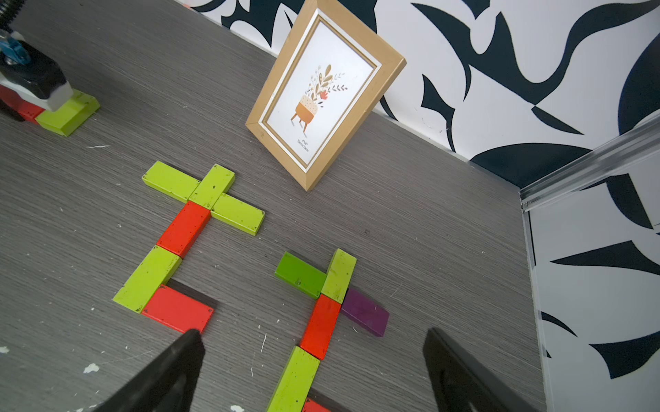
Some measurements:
Does the TCP fall short of the red block at (177,239) after 2.6 in along its heading? Write 1 for yes and 0 for no.
Answer:
1
Does the TCP fall short of the purple block at (361,309) after 7 in along its heading? Write 1 for yes and 0 for no.
Answer:
0
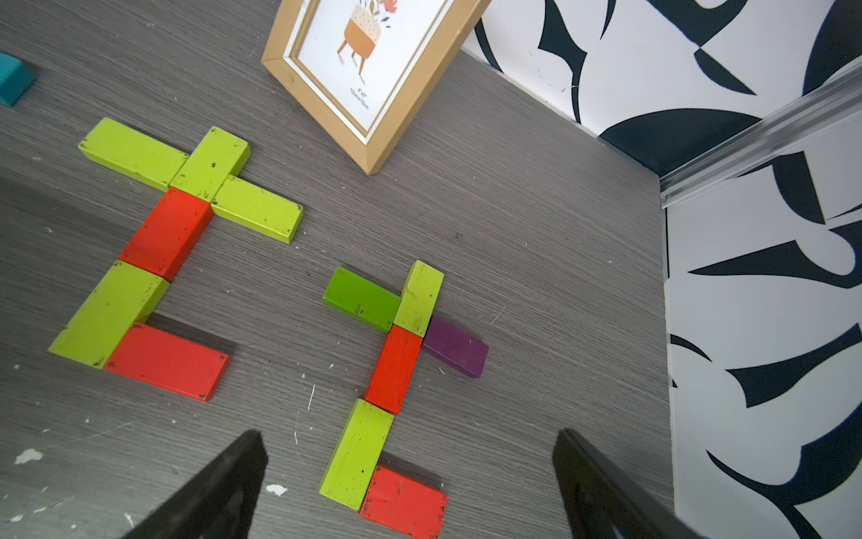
Does the TCP fall short of the red block at (157,358) after 2 in along its heading? Write 1 for yes and 0 for no.
Answer:
1
Does the TCP fall short of the purple block at (450,343) after 3 in along its heading? Write 1 for yes and 0 for no.
Answer:
1
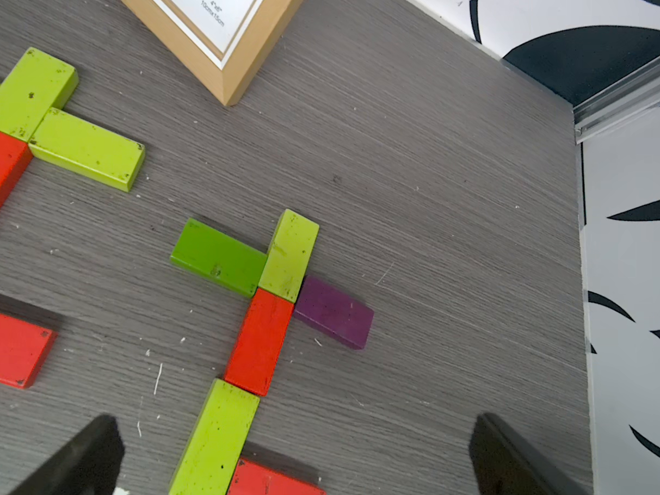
Does the TCP fall short of the lime green rectangular block at (204,472) after 5.3 in along its heading? Write 1 for yes and 0 for no.
Answer:
0
Does the TCP fall short of the purple block at (327,307) after 10 in along its heading? Write 1 for yes and 0 for no.
Answer:
0
